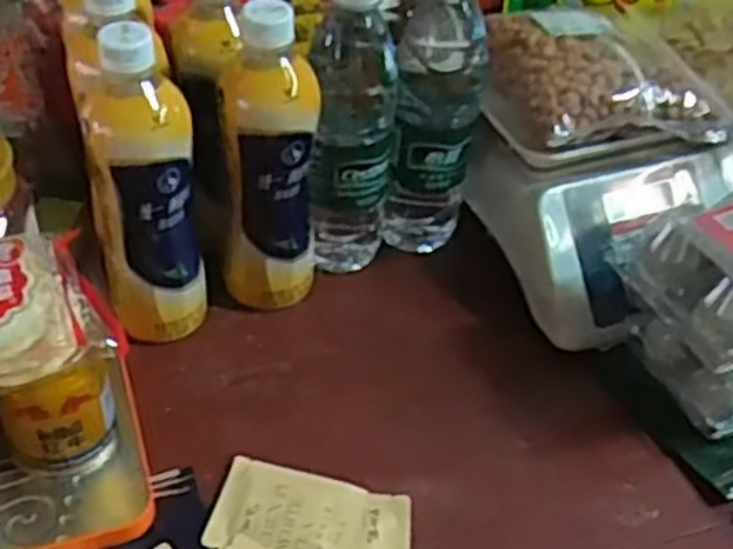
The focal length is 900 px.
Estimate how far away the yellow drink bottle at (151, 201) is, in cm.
54.2
